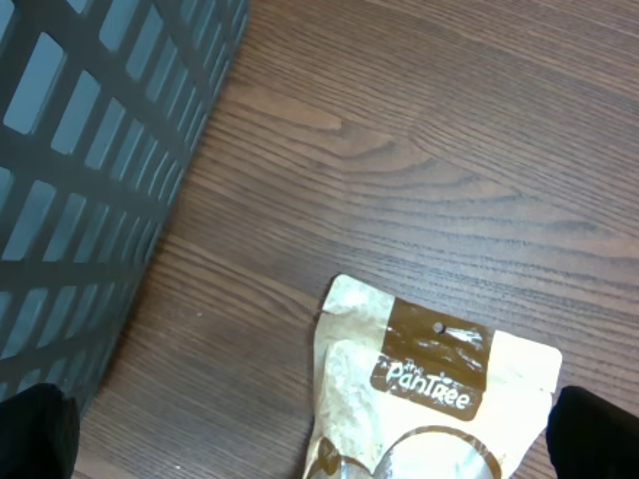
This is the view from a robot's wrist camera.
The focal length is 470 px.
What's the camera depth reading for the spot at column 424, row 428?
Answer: 30.4 centimeters
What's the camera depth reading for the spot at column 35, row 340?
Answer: 17.6 centimeters
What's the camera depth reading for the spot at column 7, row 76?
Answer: 11.1 centimeters
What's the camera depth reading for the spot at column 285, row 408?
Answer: 31.9 centimeters
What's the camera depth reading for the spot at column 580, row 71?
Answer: 34.4 centimeters
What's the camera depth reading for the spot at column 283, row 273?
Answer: 32.7 centimeters
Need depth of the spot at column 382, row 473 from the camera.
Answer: 29.4 centimeters
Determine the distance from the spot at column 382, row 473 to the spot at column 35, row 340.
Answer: 21.9 centimeters
